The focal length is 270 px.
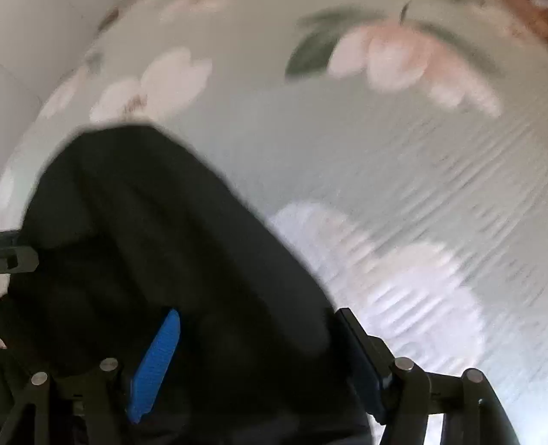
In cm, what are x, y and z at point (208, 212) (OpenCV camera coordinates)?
(-3.5, -0.6, 13.9)

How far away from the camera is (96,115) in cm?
24.0

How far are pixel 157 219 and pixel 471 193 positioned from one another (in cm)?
18.8

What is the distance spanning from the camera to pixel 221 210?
0.14 m

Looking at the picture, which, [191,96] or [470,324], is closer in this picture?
[470,324]

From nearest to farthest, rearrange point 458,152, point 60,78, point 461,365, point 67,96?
point 461,365
point 458,152
point 67,96
point 60,78

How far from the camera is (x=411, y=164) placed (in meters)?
0.14

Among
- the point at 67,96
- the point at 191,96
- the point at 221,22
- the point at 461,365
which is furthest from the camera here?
the point at 67,96

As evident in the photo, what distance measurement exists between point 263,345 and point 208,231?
0.06m

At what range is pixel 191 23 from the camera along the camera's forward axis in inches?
11.03

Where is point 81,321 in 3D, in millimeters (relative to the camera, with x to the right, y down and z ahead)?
(-123, 62, 128)

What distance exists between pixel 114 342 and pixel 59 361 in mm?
56

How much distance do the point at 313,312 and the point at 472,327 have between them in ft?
0.30

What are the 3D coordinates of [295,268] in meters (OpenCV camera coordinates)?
(0.011, 0.023, 0.130)

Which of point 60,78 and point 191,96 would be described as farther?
point 60,78

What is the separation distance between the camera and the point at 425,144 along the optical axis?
0.15m

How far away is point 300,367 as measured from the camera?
4.14 inches

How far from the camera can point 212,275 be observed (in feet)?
0.41

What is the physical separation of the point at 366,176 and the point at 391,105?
6.6cm

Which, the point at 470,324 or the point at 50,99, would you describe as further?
the point at 50,99

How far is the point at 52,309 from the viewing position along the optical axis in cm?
13.2

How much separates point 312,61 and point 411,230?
159mm

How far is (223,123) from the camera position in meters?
0.18
